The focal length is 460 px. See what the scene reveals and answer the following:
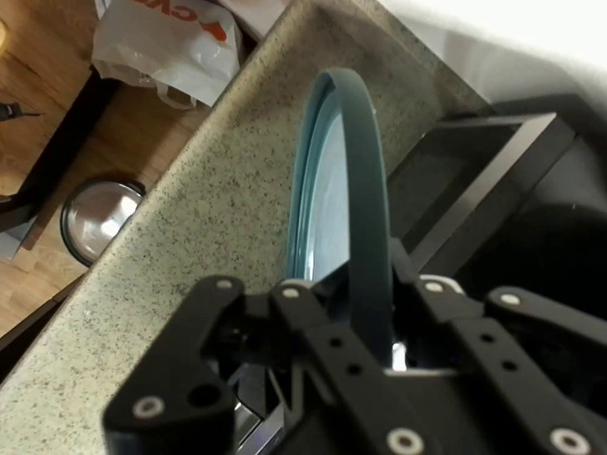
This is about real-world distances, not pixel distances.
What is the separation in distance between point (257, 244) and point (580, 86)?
1.353 feet

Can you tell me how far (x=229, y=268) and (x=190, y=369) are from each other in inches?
21.96

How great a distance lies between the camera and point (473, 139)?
445mm

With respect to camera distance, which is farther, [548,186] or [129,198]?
[129,198]

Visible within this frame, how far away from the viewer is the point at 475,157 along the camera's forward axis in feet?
1.354

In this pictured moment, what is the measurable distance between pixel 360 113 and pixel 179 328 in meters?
0.093

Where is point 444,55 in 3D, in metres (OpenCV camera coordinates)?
(0.153, -0.187, 0.509)

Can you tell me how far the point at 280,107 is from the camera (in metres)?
0.612

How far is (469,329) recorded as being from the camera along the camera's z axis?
104 millimetres

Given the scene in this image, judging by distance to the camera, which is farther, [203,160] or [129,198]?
[129,198]

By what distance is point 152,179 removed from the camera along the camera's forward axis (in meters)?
1.443

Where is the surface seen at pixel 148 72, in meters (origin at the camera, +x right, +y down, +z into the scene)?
(-0.370, -0.370, 1.099)

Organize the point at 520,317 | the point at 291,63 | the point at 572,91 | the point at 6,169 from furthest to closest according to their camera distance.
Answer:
the point at 6,169, the point at 291,63, the point at 572,91, the point at 520,317

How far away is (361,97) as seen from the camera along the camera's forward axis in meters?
0.164

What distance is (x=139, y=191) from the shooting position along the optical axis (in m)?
1.435

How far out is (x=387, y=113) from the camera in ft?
2.053

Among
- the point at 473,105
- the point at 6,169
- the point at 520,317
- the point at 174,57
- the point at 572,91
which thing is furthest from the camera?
the point at 6,169

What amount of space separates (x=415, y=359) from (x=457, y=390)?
37mm

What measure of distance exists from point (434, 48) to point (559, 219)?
244 mm

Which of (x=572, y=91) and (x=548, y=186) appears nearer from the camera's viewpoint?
(x=548, y=186)

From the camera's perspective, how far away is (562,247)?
0.378m

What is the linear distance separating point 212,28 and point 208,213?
2.253 feet

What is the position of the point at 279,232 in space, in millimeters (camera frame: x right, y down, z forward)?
(-34, 7, 642)
